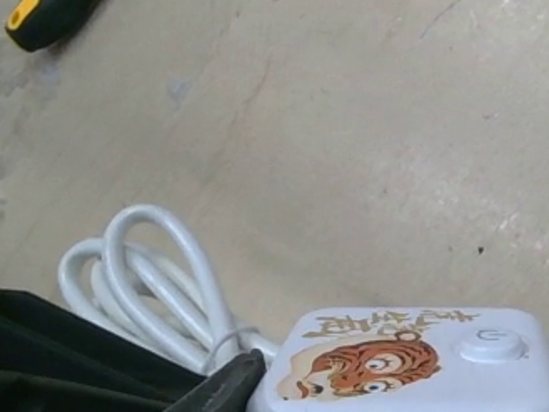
From where the picture was taken, the spot at x=50, y=129 is about 0.482 meters away.
Relative to the camera, the spot at x=222, y=22 sits at a depth of 0.419 meters.
The spot at x=329, y=52 appears at a camera distance of 0.373 meters.
The range from the camera to the spot at x=461, y=331 is 0.138 meters.
